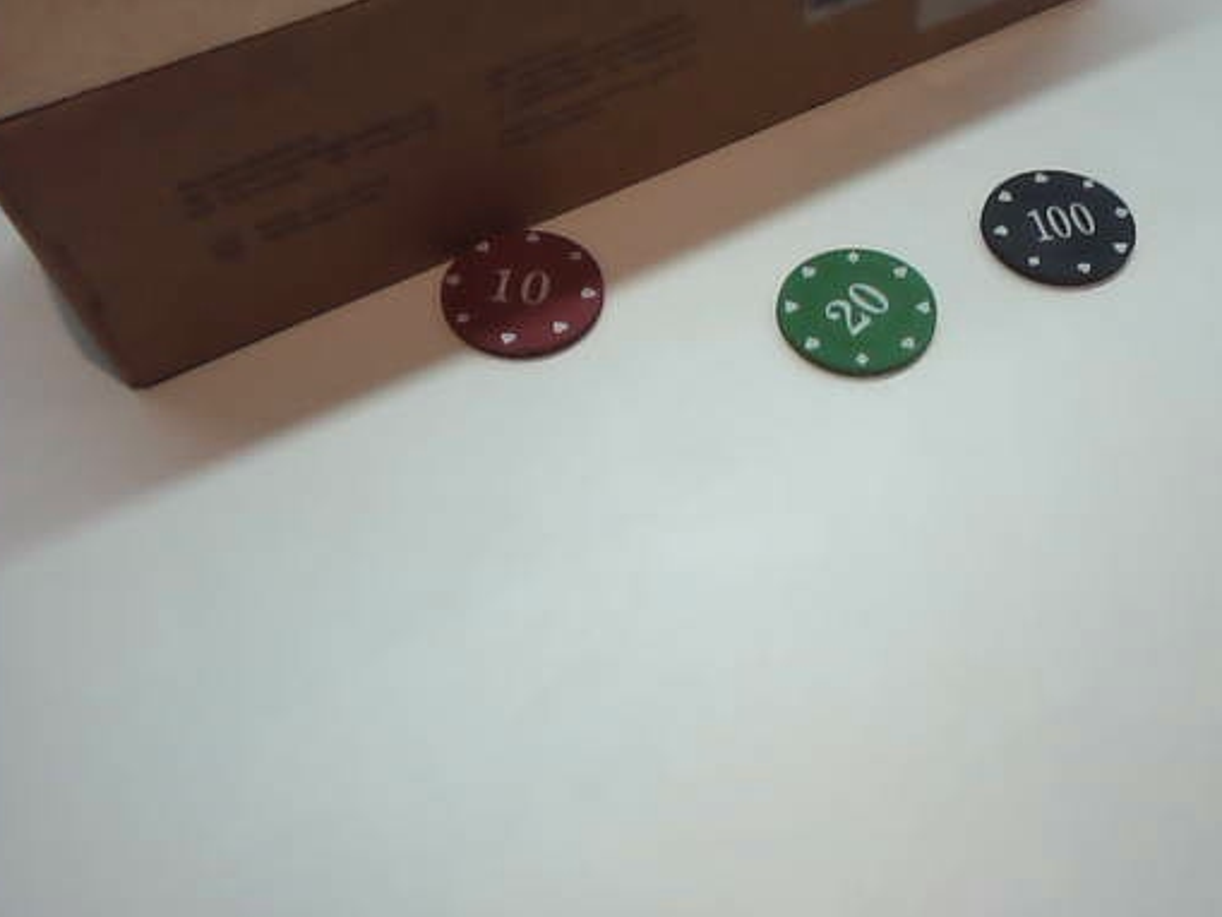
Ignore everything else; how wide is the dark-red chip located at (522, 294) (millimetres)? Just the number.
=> 38
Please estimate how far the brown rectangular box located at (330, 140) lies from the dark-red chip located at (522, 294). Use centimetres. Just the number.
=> 5.2
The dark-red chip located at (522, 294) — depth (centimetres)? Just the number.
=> 25.9
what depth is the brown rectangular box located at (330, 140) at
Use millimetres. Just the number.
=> 226
